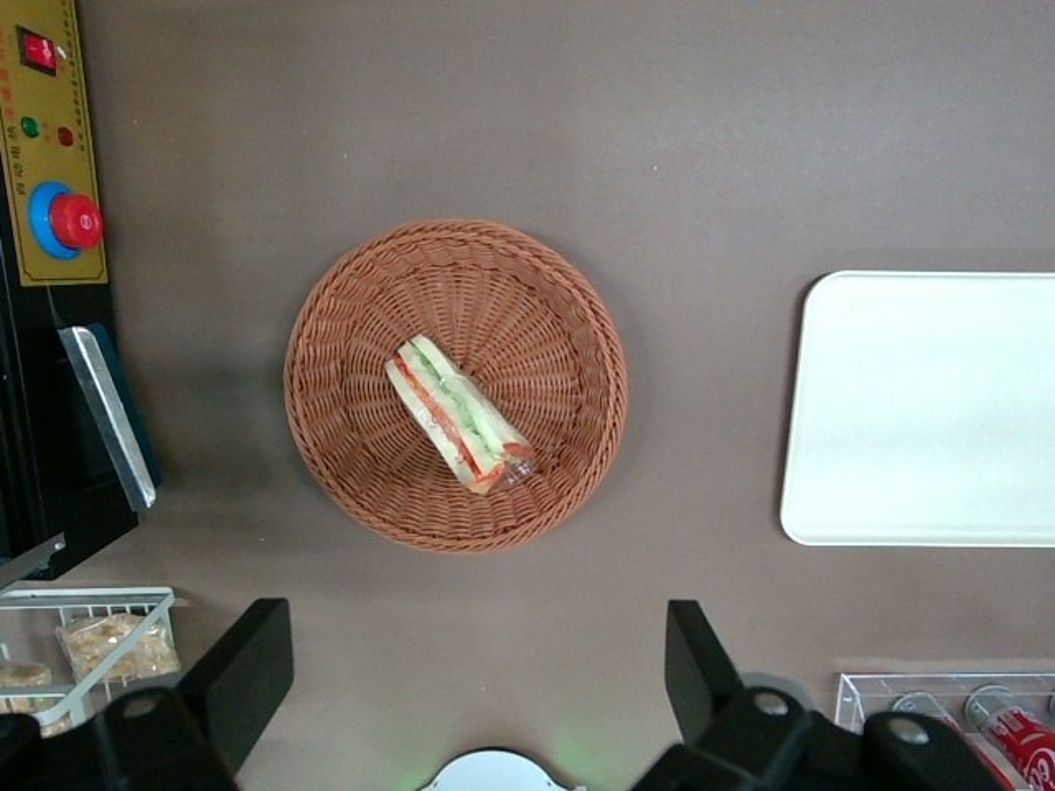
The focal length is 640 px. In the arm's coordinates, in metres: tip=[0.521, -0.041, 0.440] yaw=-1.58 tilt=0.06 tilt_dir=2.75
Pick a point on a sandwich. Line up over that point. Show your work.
Sandwich: at (460, 414)
Where the gripper would land: (526, 357)
Offset right in the picture ≈ -0.051 m
Offset up in the picture ≈ -0.033 m
Picture right, in the arm's axes = (cos(yaw), sin(yaw)) = (cos(-1.58), sin(-1.58)) = (-0.009, -1.000)
Picture up, in the arm's axes = (-sin(yaw), cos(yaw)) = (1.000, -0.009)
Move = offset right · picture right + offset up · picture up = -0.051 · (-0.009, -1.000) + (-0.033) · (1.000, -0.009) = (-0.033, 0.051) m
New position = tip + move = (0.521, -0.041) + (-0.033, 0.051) = (0.488, 0.010) m
Length of the move = √((-0.033)² + 0.051²) = 0.061 m
Lined up before the move (within 0.02 m)? 0.061 ≥ 0.02, so no
